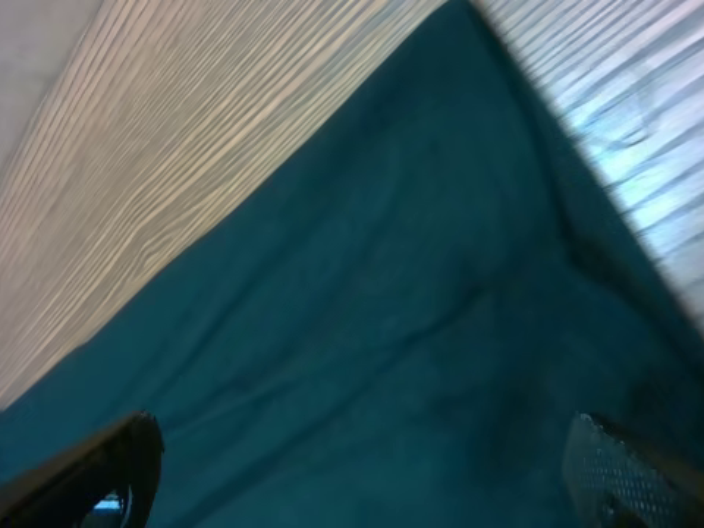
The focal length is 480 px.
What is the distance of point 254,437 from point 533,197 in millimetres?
188

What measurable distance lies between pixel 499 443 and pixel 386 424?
0.166 ft

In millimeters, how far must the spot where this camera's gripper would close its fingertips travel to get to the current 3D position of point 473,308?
108

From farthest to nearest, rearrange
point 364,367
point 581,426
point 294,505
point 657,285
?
point 294,505, point 364,367, point 657,285, point 581,426

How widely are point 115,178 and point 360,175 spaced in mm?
196

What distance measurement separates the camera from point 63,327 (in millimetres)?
366

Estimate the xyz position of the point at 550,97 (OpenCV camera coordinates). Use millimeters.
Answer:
(73, -61, 171)

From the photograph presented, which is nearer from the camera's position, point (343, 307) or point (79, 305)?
point (343, 307)

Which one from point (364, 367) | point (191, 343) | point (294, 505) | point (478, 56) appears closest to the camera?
point (478, 56)

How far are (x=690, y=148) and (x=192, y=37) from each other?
0.838 ft

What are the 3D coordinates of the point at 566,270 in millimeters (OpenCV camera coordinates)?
(78, 2, 170)

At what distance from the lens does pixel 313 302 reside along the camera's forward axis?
0.233m

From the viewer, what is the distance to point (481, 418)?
0.623 feet

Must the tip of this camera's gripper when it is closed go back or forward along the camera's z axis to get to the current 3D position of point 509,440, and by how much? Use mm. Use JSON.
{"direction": "forward", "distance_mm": 89}

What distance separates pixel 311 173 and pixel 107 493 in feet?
0.575

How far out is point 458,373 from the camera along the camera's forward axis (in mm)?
195

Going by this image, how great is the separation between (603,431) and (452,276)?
11.6cm

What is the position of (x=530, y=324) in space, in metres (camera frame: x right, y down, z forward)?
(0.068, 0.023, 0.178)

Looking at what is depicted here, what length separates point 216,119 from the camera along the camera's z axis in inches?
10.51

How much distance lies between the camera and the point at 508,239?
181 millimetres

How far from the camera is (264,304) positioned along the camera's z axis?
0.251 metres

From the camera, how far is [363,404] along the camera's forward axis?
0.220 metres

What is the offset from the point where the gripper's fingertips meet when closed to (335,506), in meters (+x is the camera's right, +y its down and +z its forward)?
(-0.010, 0.084, 0.136)

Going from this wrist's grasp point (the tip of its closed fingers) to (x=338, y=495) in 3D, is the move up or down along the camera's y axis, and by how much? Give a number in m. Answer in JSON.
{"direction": "down", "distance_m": 0.077}

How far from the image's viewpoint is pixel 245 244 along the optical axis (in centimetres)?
25.7

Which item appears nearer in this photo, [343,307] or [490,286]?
[490,286]
